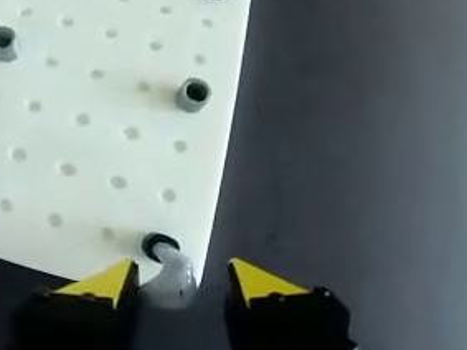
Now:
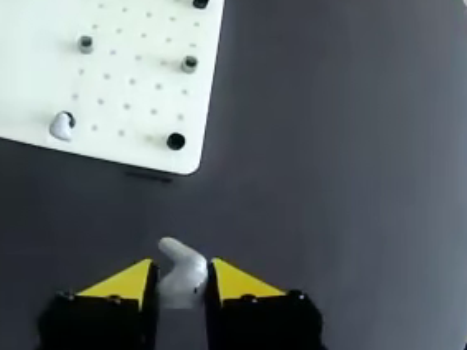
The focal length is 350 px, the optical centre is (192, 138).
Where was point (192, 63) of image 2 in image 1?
[198, 93]
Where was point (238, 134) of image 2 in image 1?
[268, 223]
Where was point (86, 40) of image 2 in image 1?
[5, 35]
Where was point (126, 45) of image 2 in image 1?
[77, 49]
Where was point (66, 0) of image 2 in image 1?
out of view
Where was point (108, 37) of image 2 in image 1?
[47, 32]
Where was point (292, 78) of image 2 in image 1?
[349, 127]
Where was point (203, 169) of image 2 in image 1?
[207, 286]
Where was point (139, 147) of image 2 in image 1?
[90, 250]
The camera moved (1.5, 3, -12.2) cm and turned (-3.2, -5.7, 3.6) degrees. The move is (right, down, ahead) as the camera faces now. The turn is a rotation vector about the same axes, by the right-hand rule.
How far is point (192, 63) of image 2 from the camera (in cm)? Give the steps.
Same point in image 1: (198, 93)
Lens distortion: small
With the camera's turn undone = (198, 93) rotated by (3.2, 5.7, -3.6) degrees = (230, 71)
Shift in x = 230 - 192 = 38 px
Pixels from centre = 230 - 192 = 38 px
Depth = (focal length * move right - pixels from centre * move ahead) / shift = (350 * 1.5 - 38 * (-12.2)) / 38 = (525 - (-463.6)) / 38 = 988.6 / 38 = 26.0 cm
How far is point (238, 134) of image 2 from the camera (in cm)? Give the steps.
Same point in image 1: (268, 223)
Lens distortion: small
With the camera's turn undone = (268, 223) rotated by (3.2, 5.7, -3.6) degrees = (309, 199)
Shift in x = 309 - 238 = 71 px
Pixels from centre = 309 - 192 = 117 px
Depth = (focal length * move right - pixels from centre * move ahead) / shift = (350 * 1.5 - 117 * (-12.2)) / 71 = (525 - (-1427.4)) / 71 = 1952.4 / 71 = 27.5 cm
